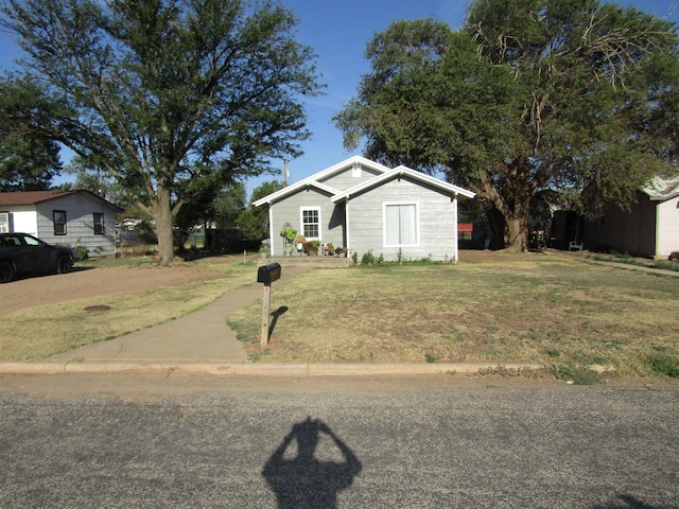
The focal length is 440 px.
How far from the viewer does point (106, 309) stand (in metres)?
9.12

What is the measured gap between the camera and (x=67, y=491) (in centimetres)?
304

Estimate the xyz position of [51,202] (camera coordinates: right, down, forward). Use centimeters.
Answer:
(-1483, -270, 2286)

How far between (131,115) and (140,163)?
2479mm

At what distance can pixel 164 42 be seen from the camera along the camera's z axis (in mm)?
17328

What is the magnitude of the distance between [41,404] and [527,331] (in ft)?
20.5

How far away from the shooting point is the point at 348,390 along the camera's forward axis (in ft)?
16.0

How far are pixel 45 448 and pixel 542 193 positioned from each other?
26.3 metres

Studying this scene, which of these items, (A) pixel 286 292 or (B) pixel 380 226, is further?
(B) pixel 380 226

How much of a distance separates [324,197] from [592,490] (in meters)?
18.2

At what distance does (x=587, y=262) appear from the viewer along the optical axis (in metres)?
18.4

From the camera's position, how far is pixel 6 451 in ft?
11.9

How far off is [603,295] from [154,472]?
9.54 meters

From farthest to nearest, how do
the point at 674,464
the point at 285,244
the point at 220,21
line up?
the point at 285,244
the point at 220,21
the point at 674,464

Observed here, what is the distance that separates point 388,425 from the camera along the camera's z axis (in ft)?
13.1

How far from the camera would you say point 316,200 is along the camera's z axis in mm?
20469

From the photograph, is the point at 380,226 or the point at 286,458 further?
the point at 380,226

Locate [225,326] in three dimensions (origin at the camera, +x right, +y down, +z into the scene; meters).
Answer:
(-1.89, 1.19, 7.38)

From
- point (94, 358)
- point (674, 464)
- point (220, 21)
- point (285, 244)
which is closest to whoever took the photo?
point (674, 464)

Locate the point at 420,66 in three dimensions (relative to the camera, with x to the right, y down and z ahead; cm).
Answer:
(392, -909, 2144)

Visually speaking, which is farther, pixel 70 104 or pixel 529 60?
pixel 529 60

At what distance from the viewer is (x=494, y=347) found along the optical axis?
5961 mm

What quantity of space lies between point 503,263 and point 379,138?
9625 millimetres
